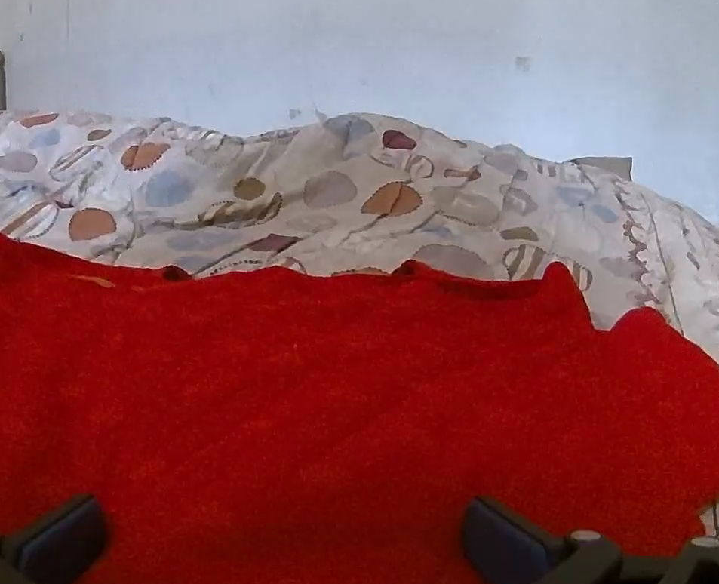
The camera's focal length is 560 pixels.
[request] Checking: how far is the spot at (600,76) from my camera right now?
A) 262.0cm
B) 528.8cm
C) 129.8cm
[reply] C) 129.8cm
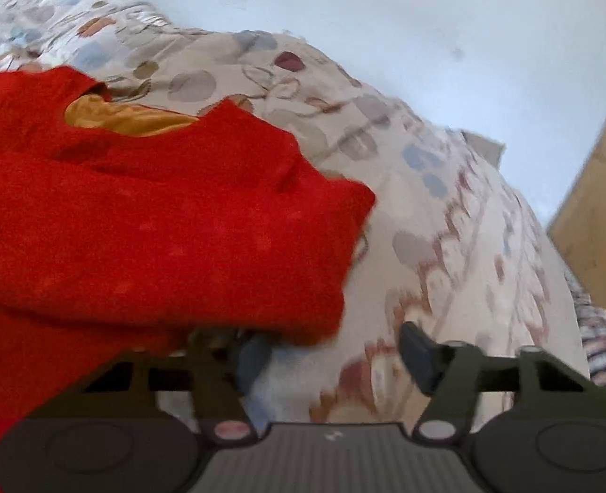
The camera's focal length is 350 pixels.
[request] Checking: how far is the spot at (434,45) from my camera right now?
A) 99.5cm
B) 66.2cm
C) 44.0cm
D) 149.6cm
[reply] A) 99.5cm
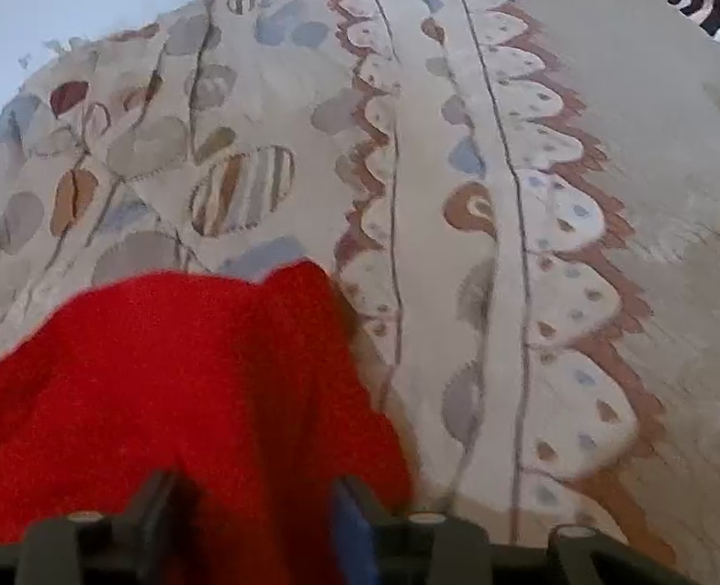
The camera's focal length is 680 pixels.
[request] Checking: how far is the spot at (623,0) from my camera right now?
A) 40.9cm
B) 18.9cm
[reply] A) 40.9cm
